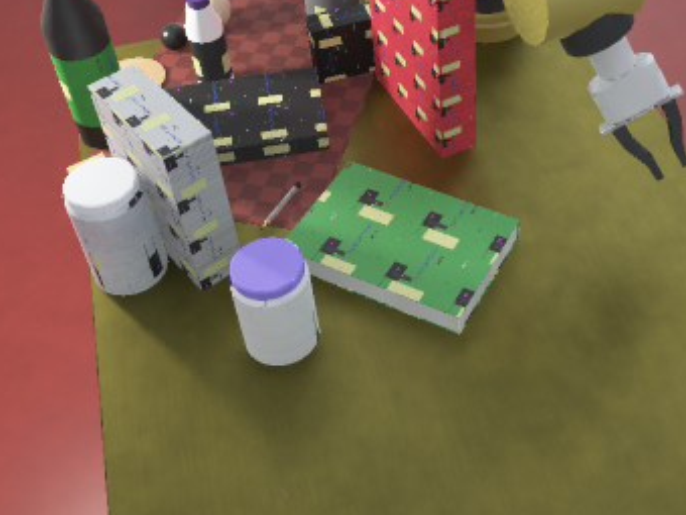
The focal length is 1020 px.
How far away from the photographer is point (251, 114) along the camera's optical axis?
1.39 m

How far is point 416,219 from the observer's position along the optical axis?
1233 mm

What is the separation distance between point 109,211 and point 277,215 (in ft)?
0.77

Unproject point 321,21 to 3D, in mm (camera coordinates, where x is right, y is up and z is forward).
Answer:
(-30, 329, 1410)

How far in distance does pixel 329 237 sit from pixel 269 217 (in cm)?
10.2

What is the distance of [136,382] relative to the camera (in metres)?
1.16

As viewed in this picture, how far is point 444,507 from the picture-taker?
102.1 cm

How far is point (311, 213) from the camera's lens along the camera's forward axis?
125.7cm

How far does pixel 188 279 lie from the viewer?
4.098 ft

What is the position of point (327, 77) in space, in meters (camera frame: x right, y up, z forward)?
(-0.022, 0.259, 1.461)

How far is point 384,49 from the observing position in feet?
4.54

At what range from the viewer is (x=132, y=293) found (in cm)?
123.4

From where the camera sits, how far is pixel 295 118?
54.28 inches

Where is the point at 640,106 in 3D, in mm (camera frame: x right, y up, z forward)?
(332, 168, 1100)
